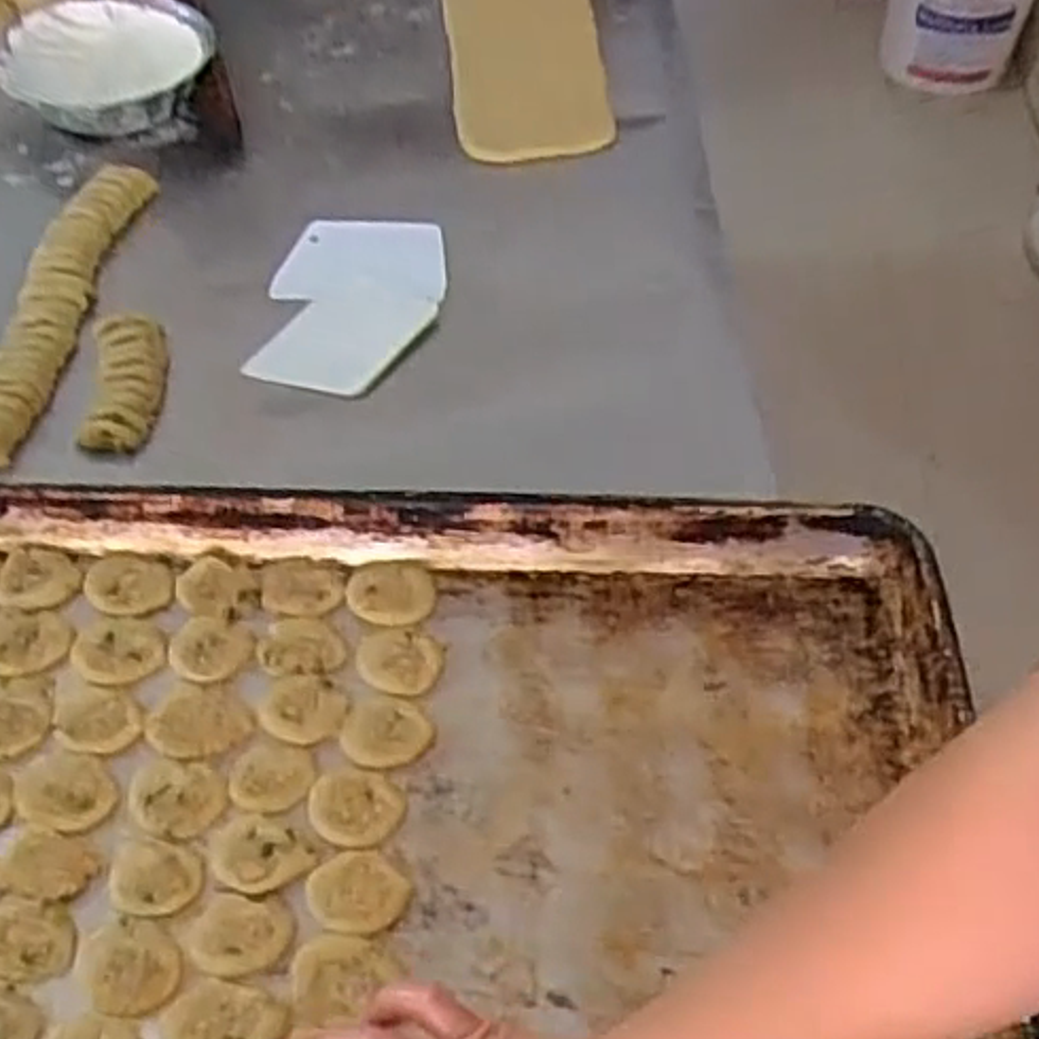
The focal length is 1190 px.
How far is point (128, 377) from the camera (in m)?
0.750
